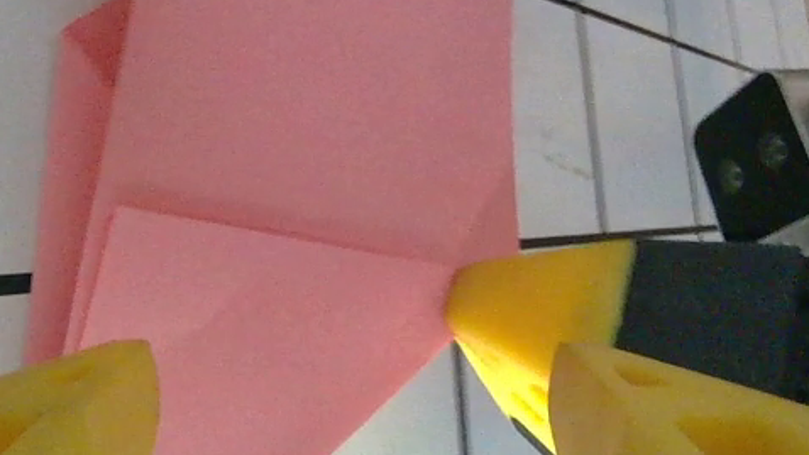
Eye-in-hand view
[request] The folded pink paper seen at [313, 95] sideways from the fingers: how far?
[reply] left: 0.9 cm
[request] How far must you still advance to be level with the folded pink paper seen at [313, 95]?
[reply] 9.1 cm
[request] State the up/down offset of the folded pink paper seen at [313, 95] from the gripper's pointing line in the end effector's frame.
[reply] up: 0.3 cm
